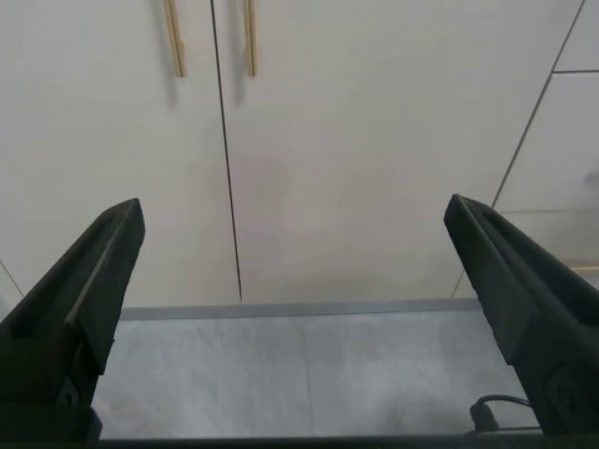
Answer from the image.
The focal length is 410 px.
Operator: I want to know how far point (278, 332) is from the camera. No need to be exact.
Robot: 87 centimeters.
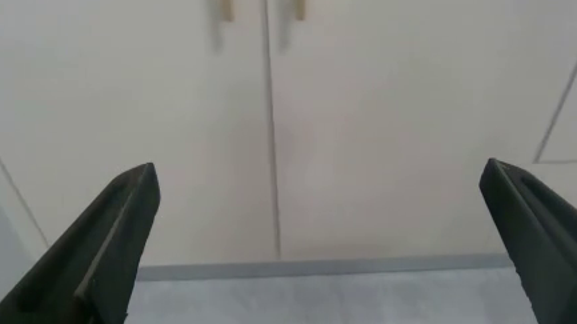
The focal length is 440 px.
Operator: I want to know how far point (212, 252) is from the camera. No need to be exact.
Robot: 77 centimeters.
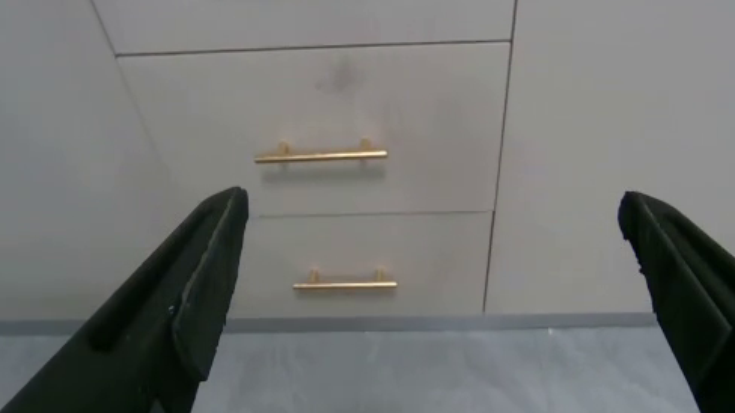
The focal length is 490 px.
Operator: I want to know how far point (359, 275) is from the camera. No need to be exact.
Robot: 77 centimeters.
